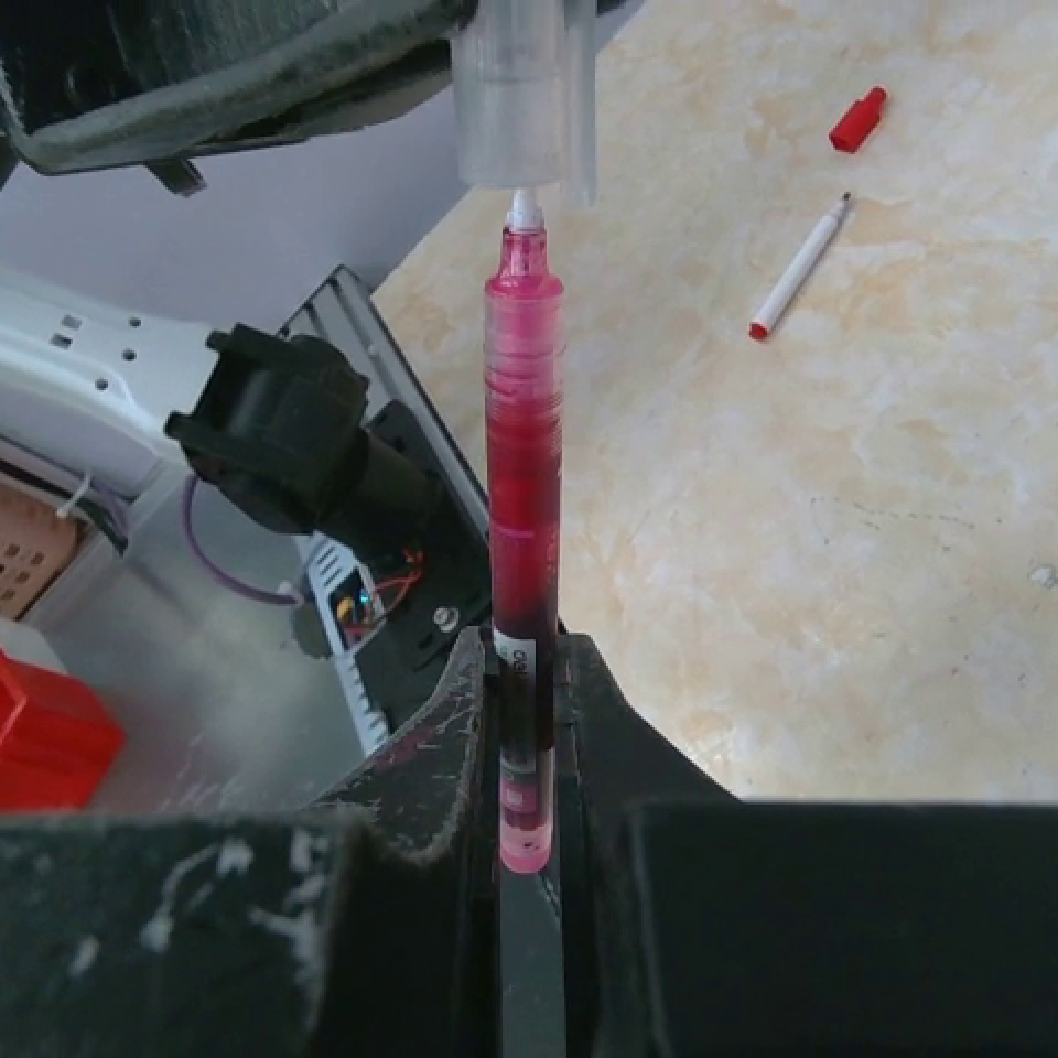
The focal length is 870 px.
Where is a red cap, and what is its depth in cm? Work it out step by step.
Position in the image: (860, 120)
Edge pixels: (837, 149), (882, 89)
Size in pixels = sqrt((882 - 837)^2 + (149 - 89)^2) = 75 px
Real size: about 3.8 cm
Distance from the camera = focal length * real size / size in pixels = 870 * 3.8 / 75 = 44.1 cm
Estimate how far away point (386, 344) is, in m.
0.63
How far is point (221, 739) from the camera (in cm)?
53.8
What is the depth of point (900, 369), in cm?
37.5
